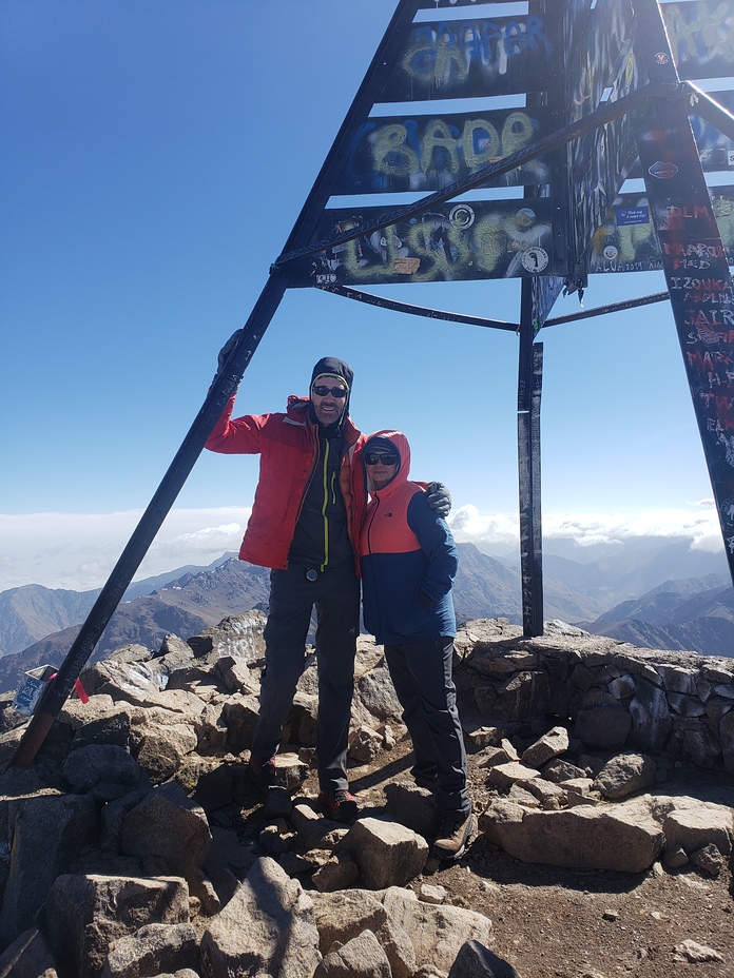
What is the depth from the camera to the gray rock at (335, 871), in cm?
349.2
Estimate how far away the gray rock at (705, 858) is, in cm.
358.6
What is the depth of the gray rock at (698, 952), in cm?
286.3
